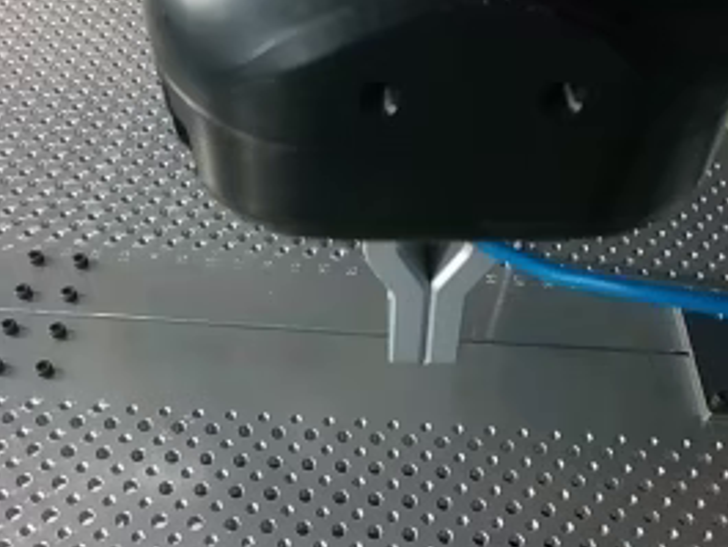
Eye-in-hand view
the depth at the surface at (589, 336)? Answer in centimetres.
56.4 centimetres.

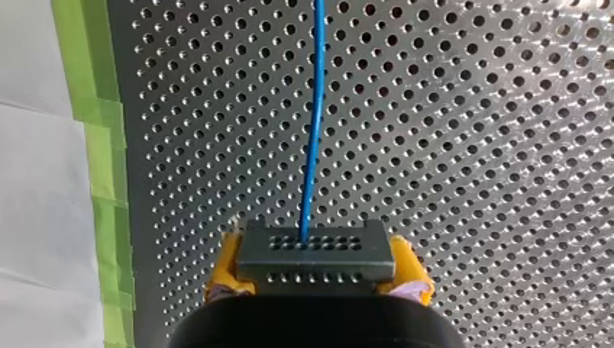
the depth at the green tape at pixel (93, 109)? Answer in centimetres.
40.7 centimetres.

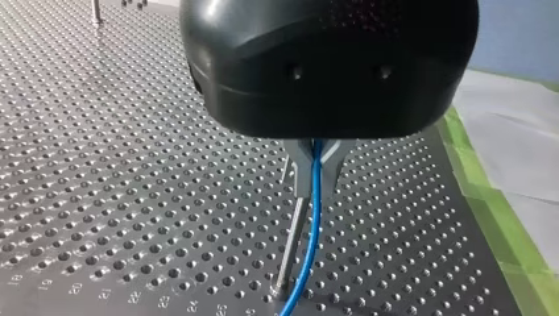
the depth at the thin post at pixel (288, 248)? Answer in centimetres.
27.2 centimetres.

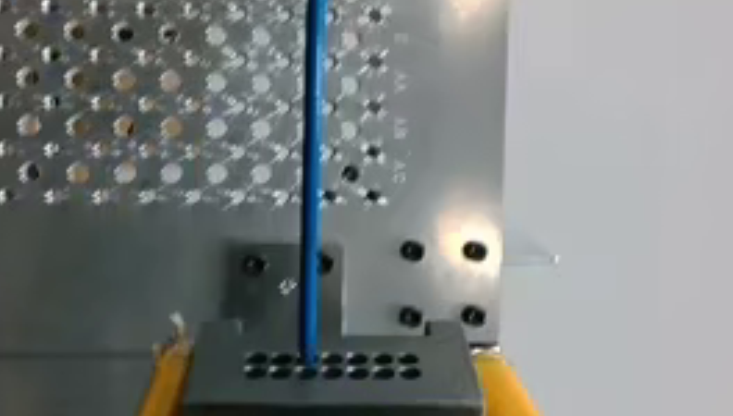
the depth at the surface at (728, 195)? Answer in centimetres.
43.9 centimetres.

